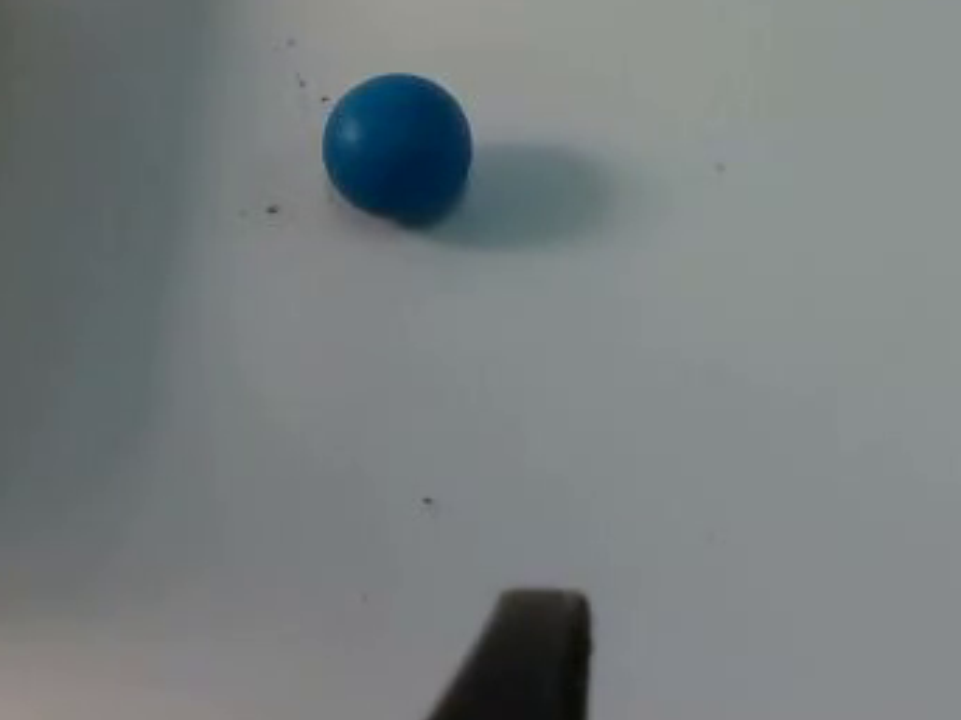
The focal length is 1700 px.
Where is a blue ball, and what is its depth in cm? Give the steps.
Position in the image: (399, 135)
Endpoints: (329, 123), (465, 168)
Size in the image = √((465 - 329)² + (168 - 123)²) = 143 px
True size ≈ 3.9 cm
Distance = focal length · true size / size in the image = 1700 · 3.9 / 143 = 46.4 cm
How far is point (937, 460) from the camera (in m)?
0.430
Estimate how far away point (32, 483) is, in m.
0.439
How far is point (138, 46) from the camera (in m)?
0.555
